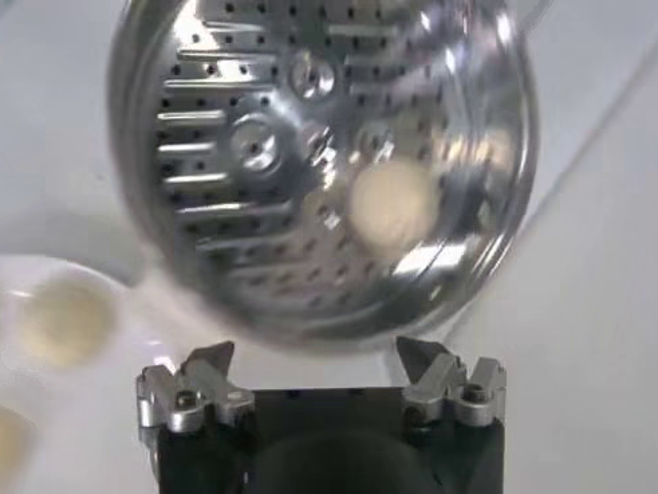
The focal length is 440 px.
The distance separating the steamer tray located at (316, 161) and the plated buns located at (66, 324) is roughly 29.8 cm.
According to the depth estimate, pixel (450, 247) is 35.8 cm from the camera.
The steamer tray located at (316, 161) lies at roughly 35.2 cm from the camera.
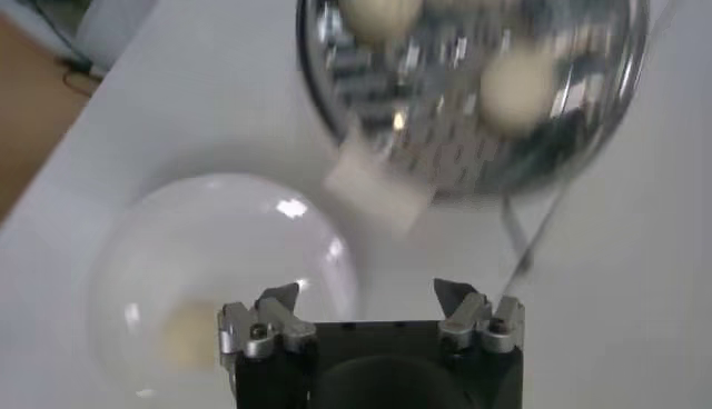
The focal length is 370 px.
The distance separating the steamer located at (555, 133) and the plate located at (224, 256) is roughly 39.0 cm.
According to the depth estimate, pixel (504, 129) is 35.8 cm from the camera.
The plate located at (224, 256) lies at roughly 45.0 cm from the camera.
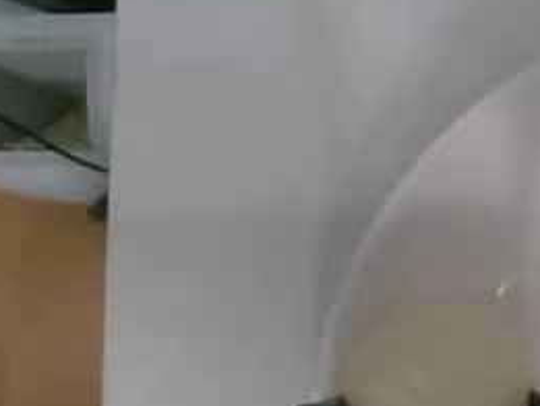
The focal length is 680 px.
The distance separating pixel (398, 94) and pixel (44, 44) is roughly 74.8 cm.
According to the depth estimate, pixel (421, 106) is 27.0 cm from the camera.
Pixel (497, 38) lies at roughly 26.3 cm from the camera.
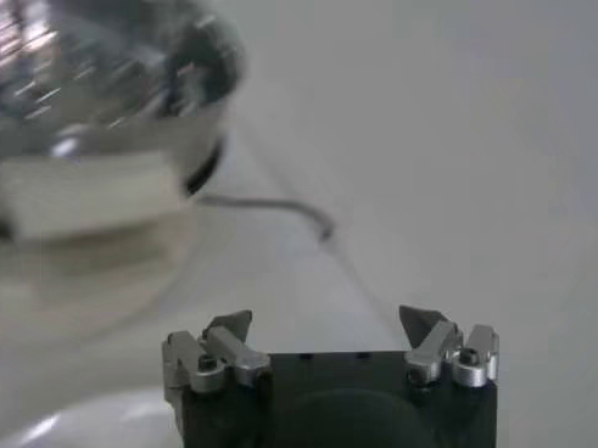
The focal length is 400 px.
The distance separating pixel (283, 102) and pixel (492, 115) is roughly 26.6 cm.
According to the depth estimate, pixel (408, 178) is 42.6 cm from the camera.
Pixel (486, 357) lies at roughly 14.8 cm from the camera.
